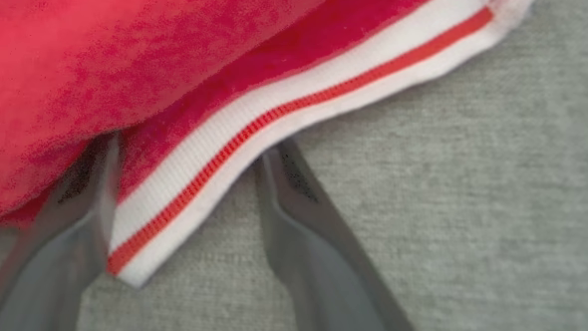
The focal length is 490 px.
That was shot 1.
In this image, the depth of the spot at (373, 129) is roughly 4 in.
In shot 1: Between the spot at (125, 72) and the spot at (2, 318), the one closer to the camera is the spot at (2, 318).
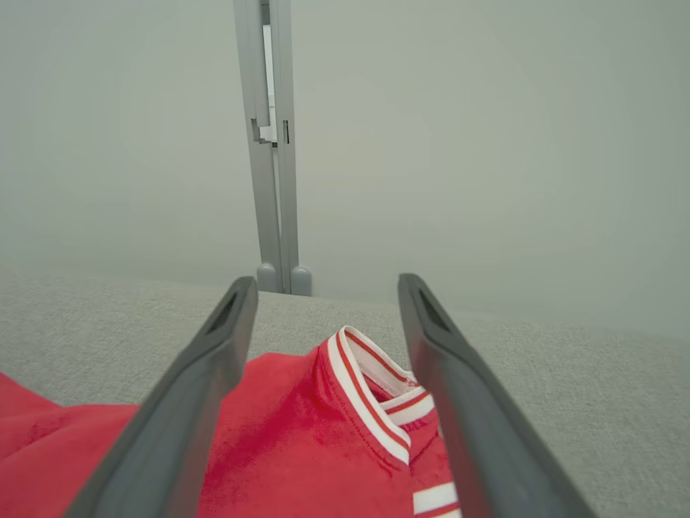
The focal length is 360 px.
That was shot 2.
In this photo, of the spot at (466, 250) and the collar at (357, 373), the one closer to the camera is the collar at (357, 373).
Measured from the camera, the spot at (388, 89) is 20 in away.
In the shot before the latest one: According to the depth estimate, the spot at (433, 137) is 4 in from the camera.
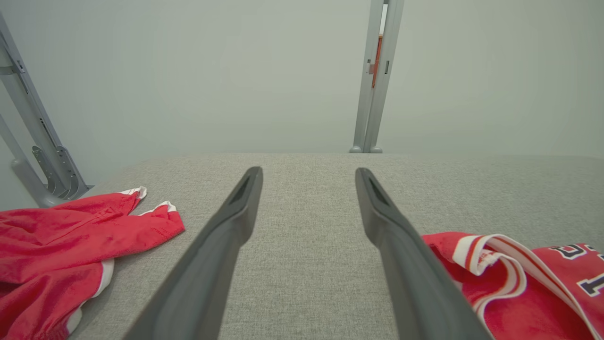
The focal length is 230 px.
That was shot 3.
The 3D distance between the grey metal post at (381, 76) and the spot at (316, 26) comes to 9 in.
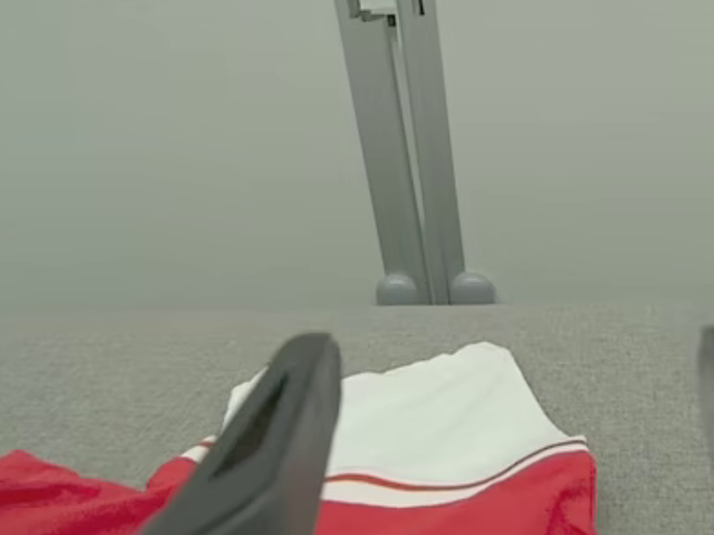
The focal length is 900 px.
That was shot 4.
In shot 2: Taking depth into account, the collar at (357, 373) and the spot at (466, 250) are 17 in apart.
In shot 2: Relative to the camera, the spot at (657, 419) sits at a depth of 10 in.
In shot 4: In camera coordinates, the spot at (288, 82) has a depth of 30 in.
